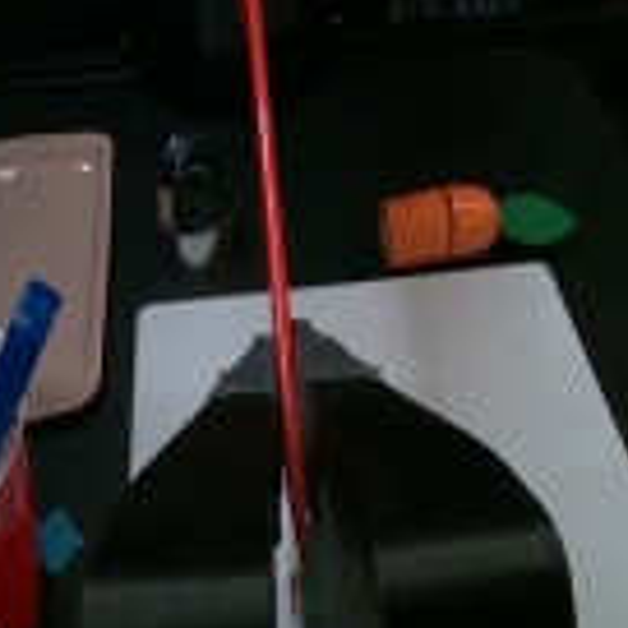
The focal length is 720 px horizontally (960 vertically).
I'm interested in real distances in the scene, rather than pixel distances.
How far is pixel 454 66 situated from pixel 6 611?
47.5cm

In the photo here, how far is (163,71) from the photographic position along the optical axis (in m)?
0.602

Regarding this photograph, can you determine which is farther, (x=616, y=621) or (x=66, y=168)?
(x=66, y=168)

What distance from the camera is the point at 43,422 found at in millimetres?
396

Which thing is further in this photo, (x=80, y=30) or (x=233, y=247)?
(x=80, y=30)

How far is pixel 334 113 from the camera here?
0.572 meters

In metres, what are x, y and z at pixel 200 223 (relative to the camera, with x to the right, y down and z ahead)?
(-0.076, -0.045, 0.469)

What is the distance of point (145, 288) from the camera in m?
0.457

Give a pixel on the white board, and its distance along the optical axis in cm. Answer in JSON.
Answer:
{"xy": [597, 440], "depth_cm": 38.5}

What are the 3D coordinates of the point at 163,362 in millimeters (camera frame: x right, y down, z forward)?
(-88, 21, 416)

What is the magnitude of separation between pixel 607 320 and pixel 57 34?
55.8 cm

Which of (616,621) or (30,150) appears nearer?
(616,621)

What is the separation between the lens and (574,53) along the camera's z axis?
627 millimetres

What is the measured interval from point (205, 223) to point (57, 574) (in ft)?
0.635

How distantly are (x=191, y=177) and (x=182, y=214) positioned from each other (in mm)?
24

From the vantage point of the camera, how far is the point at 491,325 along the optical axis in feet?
1.416

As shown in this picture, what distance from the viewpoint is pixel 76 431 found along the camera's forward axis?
391 millimetres

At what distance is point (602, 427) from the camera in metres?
0.390
